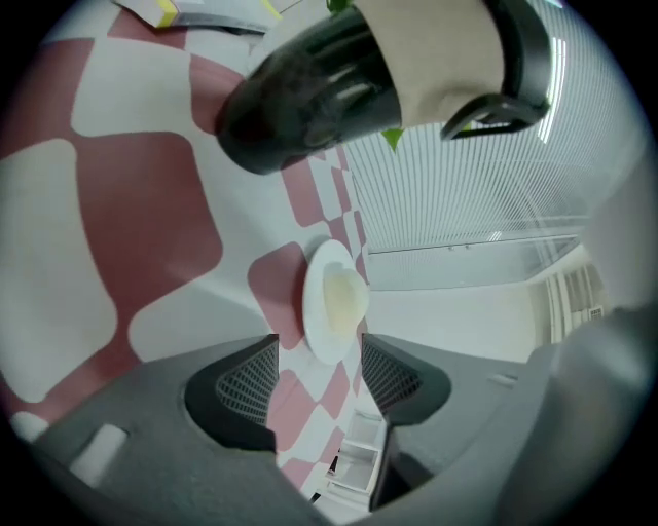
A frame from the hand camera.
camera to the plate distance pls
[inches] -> 6.2
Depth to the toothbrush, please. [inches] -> toothbrush not found
